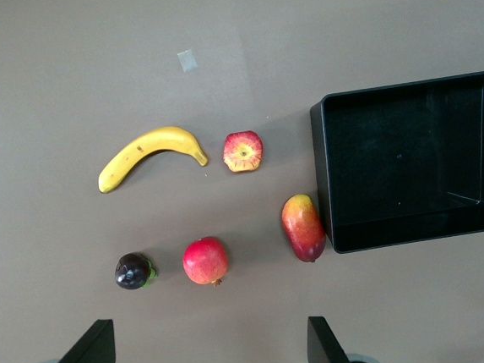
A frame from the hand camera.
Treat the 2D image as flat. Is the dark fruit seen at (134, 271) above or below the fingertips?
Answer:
In the 2D image, the dark fruit seen at (134, 271) is above the fingertips.
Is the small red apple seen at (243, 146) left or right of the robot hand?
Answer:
The small red apple seen at (243, 146)? right.
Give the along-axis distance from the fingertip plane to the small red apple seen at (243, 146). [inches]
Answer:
14.0 inches more.
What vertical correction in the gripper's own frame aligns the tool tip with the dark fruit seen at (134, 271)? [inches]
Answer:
The TCP, moving up or down in the gripper's own frame to center on the dark fruit seen at (134, 271), needs to go 3.6 inches down.
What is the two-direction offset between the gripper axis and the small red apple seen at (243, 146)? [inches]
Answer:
Move the gripper 1.0 inches right and 4.5 inches up.
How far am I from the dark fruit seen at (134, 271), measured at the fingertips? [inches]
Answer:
That's about 16.9 inches.
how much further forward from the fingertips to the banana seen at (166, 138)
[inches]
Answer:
Close to 14.7 inches.
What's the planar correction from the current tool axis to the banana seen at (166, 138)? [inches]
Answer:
The sideways and vertical offset from the gripper's axis to the banana seen at (166, 138) is 3.9 inches left and 5.1 inches up.
